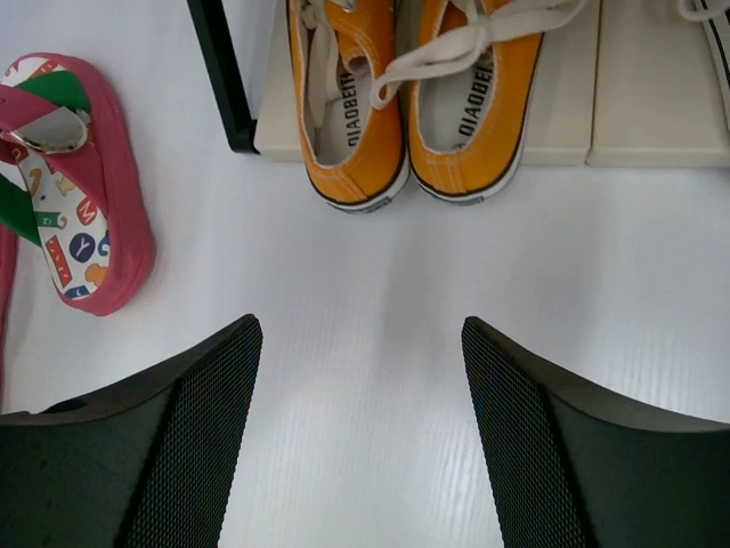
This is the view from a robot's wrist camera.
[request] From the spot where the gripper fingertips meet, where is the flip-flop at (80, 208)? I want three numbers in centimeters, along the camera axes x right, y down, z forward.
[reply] -22.8, -7.1, 20.8
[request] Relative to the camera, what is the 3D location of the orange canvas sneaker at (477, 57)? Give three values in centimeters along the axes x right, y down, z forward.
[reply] 5.7, -11.1, 22.7
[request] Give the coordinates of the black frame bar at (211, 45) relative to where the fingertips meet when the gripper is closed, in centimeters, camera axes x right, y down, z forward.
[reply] -10.3, -17.3, 15.2
